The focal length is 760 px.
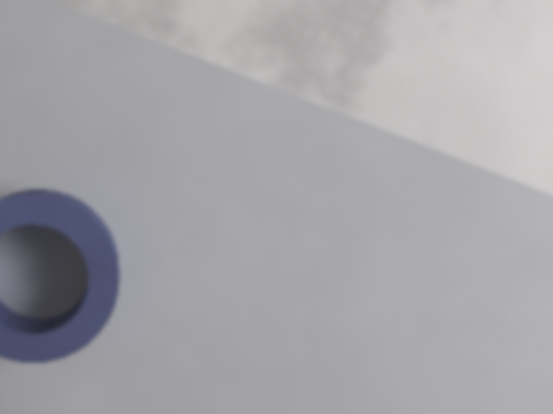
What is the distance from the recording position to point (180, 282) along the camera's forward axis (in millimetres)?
235

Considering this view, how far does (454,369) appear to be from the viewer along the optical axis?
25.6 centimetres

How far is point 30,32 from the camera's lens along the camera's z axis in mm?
219

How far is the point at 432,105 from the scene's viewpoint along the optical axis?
24.7cm

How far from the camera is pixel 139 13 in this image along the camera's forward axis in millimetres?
225

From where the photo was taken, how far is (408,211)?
0.25 m

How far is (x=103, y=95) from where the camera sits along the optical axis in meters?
0.23
